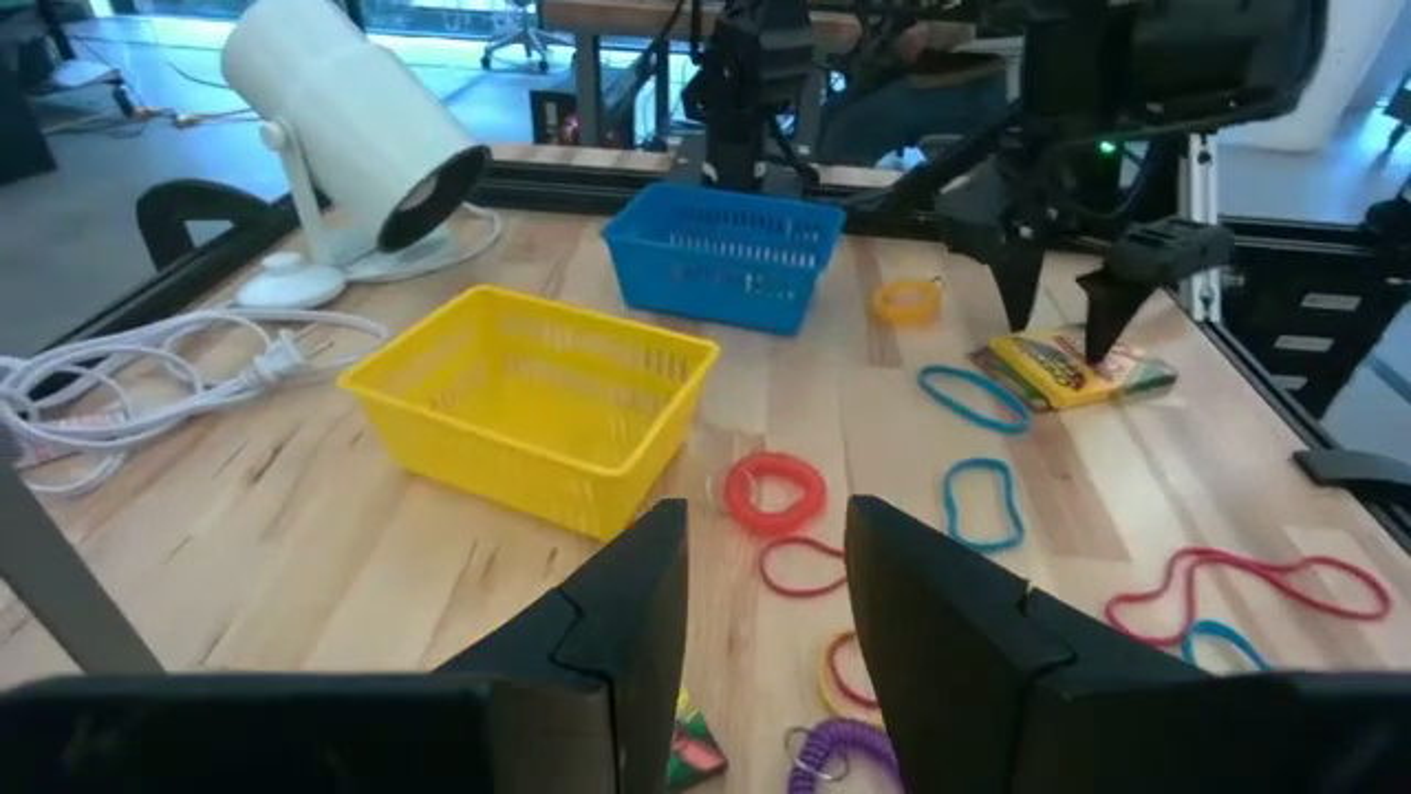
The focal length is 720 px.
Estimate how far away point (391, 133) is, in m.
0.467
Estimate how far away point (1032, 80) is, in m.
0.407
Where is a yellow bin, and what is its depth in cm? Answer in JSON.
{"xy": [532, 393], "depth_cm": 41.7}
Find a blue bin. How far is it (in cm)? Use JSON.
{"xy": [684, 261], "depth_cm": 47.1}
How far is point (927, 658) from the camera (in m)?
0.077
